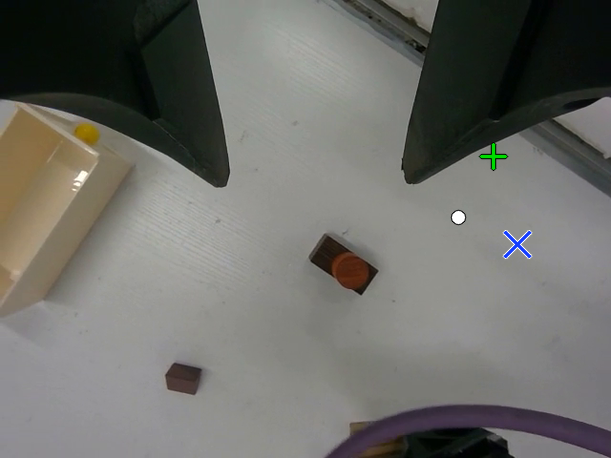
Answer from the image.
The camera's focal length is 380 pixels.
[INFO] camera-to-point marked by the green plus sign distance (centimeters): 38.5
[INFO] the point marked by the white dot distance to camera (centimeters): 38.7
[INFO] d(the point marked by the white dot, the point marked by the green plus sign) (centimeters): 7.2
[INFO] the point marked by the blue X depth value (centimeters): 39.2
